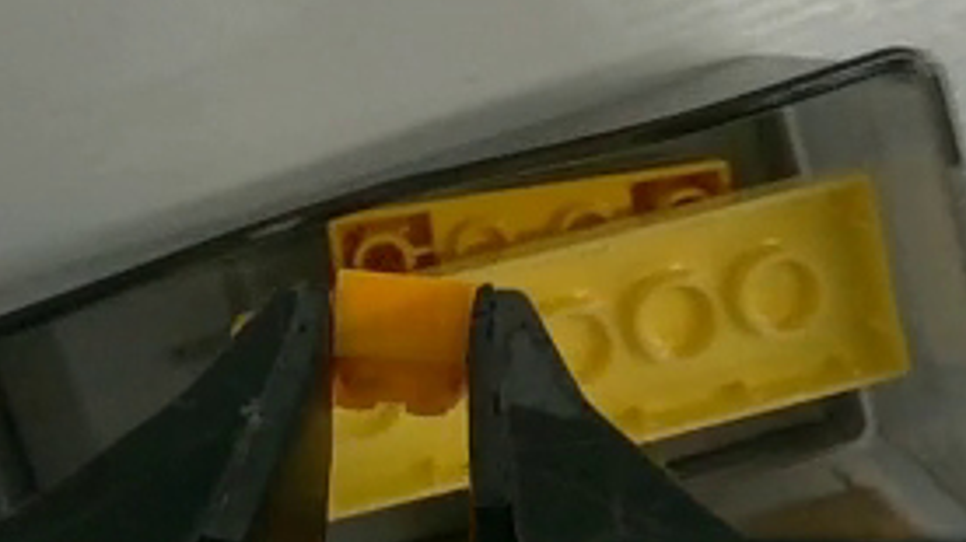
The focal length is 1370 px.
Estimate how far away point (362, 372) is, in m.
0.143
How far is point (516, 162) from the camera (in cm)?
22.9
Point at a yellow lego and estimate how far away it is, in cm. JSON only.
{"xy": [467, 225], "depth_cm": 21.1}
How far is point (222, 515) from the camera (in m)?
0.084
